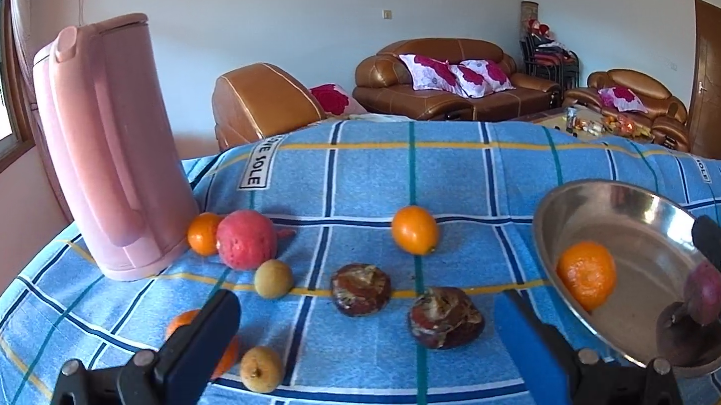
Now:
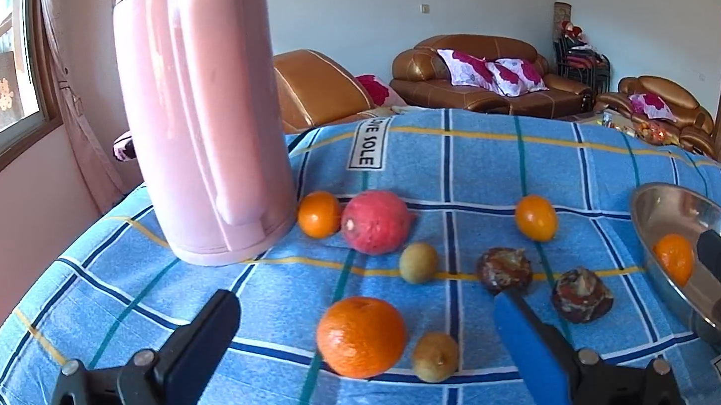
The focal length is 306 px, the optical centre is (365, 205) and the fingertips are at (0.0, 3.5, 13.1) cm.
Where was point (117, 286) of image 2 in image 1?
[56, 299]
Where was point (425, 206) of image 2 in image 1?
[303, 222]
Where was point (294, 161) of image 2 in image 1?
[203, 183]
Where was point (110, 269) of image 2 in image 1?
[53, 284]
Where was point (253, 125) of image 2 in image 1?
[112, 168]
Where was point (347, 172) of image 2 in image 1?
[238, 192]
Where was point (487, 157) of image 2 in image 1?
[373, 167]
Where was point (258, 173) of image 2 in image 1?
[120, 206]
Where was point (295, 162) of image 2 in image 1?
[203, 184]
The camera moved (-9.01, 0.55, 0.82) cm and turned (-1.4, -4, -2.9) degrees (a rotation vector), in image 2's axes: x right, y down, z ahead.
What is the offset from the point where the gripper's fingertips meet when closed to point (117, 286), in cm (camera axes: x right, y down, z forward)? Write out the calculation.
Match in image 1: (56, 299)
Lens distortion: too large to triangulate
Depth ≈ 18.5 cm
Right of the camera ≈ -20.5 cm
Down from the camera ≈ 6.7 cm
Offset = (right, down, depth) − fingertips = (-20.5, 6.7, 18.5) − (0.0, 3.5, 13.1) = (-20.5, 3.2, 5.4) cm
Would the fingertips close on that exact spot? no
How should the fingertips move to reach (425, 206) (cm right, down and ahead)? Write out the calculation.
Match in image 1: (303, 222)
Lens distortion: small
Without the rotation = (303, 222) rotated by (1.4, 4, 2.9) degrees = (324, 212)
Parallax in x = 324 − 425 = -101 px
Pixels from centre = 324 − 365 = -41 px
Depth = (focal length × move right − pixels from centre × move ahead) ÷ parallax = (306 × (-9.01) − (-41) × 0.82) ÷ (-101) = (-2757.06 − (-33.62)) ÷ (-101) = -2723.44 ÷ (-101) = 27.0 cm
Right of the camera = (x − centre x) × depth ÷ focal length = (425 − 365) × 27.0 ÷ 306 = 5.3 cm
Down from the camera = (y − centre y) × depth ÷ focal length = (206 − 205) × 27.0 ÷ 306 = 0.1 cm
Offset = (right, down, depth) − fingertips = (5.3, 0.1, 27.0) − (0.0, 3.5, 13.1) = (5.3, -3.4, 13.9) cm
Would the fingertips close on that exact spot? no
